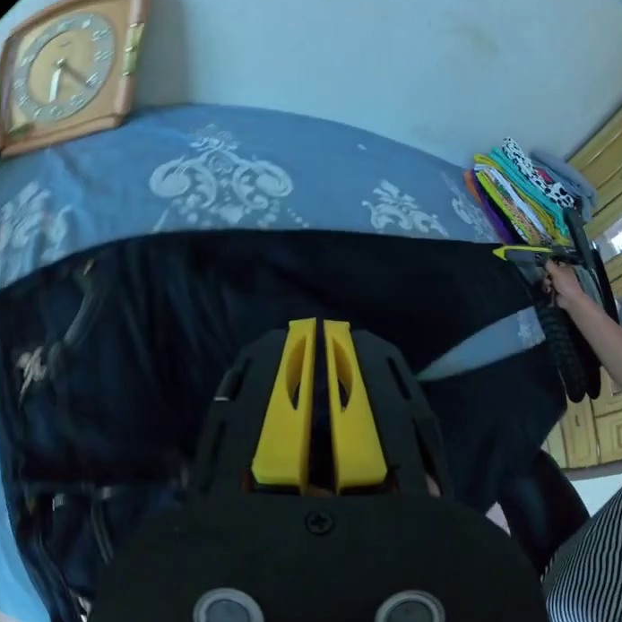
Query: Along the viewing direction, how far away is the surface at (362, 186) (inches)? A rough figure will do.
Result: 25 in
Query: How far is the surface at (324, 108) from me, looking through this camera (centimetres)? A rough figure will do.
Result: 78 cm
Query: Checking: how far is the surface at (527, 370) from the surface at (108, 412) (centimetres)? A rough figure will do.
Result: 92 cm
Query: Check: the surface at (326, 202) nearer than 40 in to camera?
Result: Yes
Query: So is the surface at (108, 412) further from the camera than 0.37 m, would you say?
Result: No
